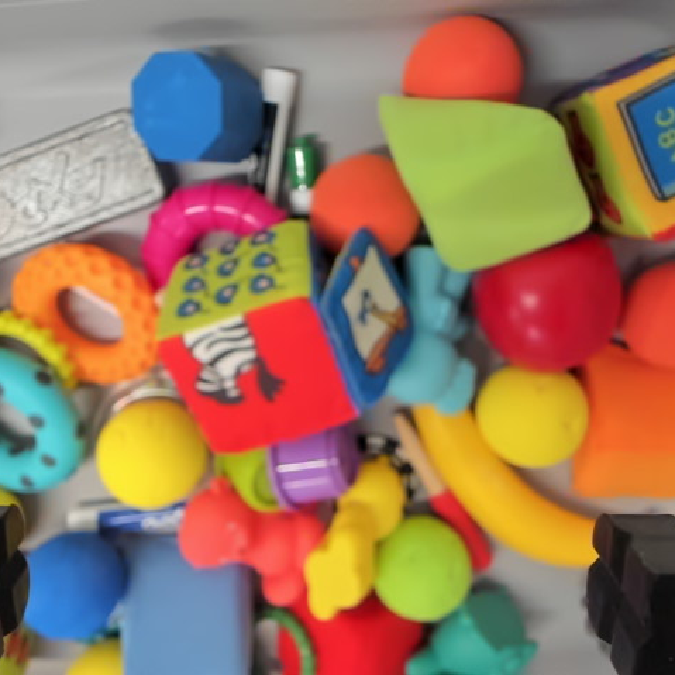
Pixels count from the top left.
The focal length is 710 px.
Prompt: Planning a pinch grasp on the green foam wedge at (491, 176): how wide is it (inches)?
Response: 2.8 in

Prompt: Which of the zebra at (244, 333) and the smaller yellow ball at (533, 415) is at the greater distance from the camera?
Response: the smaller yellow ball

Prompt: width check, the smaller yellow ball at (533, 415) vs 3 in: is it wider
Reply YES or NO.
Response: NO

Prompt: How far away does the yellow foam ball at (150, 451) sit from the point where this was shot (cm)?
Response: 39.1 cm

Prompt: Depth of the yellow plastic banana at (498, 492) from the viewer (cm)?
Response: 43.3 cm

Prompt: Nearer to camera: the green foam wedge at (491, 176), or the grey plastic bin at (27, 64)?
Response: the green foam wedge

